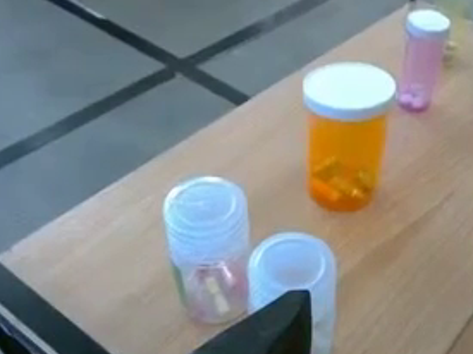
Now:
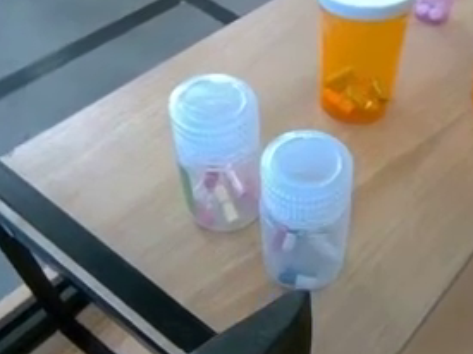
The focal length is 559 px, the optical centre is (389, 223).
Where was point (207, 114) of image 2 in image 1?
[199, 217]
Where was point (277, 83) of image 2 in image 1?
[267, 173]
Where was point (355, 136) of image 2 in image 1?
[341, 224]
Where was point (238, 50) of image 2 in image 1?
[229, 142]
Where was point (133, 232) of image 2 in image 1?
[125, 326]
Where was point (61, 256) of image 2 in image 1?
out of view
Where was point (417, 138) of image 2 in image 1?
[401, 223]
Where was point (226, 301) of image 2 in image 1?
out of view
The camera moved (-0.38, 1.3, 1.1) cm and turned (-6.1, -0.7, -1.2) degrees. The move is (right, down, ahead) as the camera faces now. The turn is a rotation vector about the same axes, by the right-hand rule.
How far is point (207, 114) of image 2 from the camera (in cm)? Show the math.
Same point in image 1: (199, 217)
Lens distortion: small
Corrected for the turn = (199, 217) rotated by (6.1, 0.7, 1.2) degrees = (206, 153)
Disparity in y = 153 − 114 = 39 px
Pixels from centre = 153 − 223 = -70 px
Depth = (focal length × move down − pixels from centre × move ahead) ÷ disparity = (559 × 1.3 − (-70) × 1.1) ÷ 39 = (726.7 − (-77)) ÷ 39 = 803.7 ÷ 39 = 20.6 cm
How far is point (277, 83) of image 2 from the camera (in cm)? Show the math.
Same point in image 1: (267, 173)
Lens distortion: small
Corrected for the turn = (267, 173) rotated by (6.1, 0.7, 1.2) degrees = (274, 110)
Disparity in y = 110 − 83 = 27 px
Pixels from centre = 110 − 223 = -113 px
Depth = (focal length × move down − pixels from centre × move ahead) ÷ disparity = (559 × 1.3 − (-113) × 1.1) ÷ 27 = (726.7 − (-124.3)) ÷ 27 = 851 ÷ 27 = 31.5 cm
